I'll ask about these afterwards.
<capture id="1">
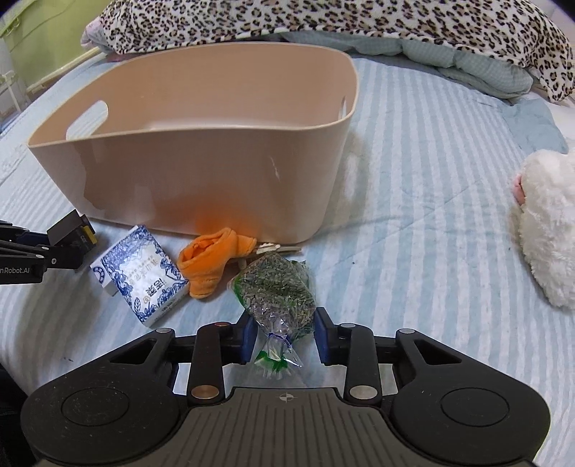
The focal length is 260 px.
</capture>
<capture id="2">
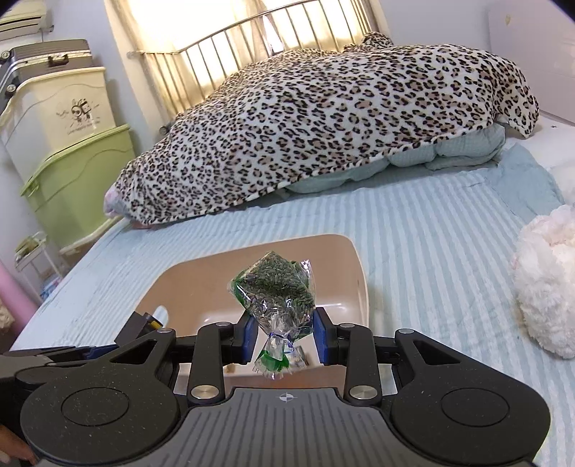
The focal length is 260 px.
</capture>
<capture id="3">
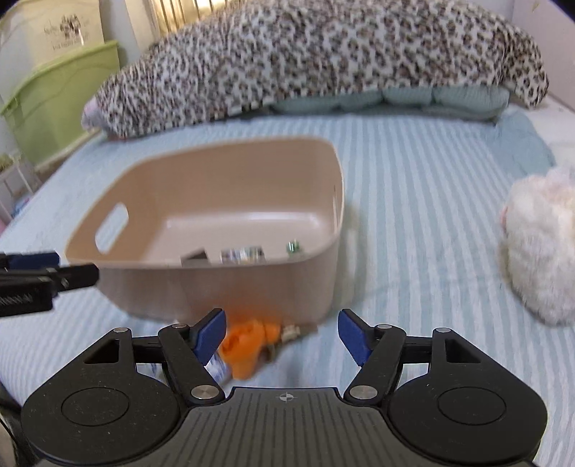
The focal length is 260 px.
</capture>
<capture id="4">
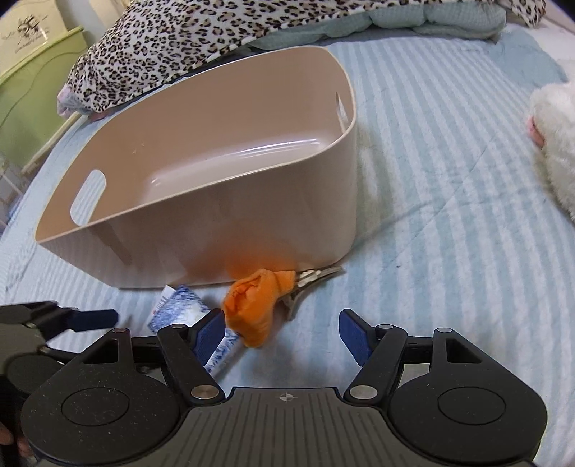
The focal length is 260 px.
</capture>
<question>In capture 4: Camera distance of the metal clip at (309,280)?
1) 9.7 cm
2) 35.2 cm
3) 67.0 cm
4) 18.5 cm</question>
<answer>4</answer>
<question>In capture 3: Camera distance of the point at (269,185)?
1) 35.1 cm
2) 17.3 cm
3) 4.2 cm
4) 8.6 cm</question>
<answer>1</answer>
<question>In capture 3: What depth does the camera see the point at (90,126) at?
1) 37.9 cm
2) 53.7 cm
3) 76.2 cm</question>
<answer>3</answer>
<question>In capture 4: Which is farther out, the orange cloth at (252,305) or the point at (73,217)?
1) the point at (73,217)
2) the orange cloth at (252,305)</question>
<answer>1</answer>
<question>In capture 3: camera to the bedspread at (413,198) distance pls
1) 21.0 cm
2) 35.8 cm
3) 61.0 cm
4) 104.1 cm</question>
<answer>2</answer>
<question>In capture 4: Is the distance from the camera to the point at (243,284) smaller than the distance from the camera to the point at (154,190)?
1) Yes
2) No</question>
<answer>1</answer>
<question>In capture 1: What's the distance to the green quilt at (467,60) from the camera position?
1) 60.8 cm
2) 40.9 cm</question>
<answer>2</answer>
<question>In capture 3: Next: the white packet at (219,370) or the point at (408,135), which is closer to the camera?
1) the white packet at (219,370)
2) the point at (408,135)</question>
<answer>1</answer>
